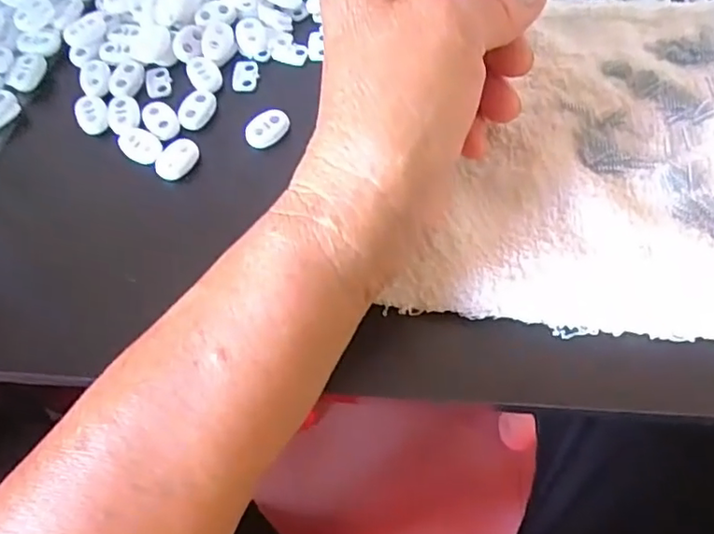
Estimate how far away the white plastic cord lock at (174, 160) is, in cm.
28.6
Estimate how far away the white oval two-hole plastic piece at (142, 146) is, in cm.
29.1
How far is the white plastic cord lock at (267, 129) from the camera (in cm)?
29.4
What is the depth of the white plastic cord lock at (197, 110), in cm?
30.0
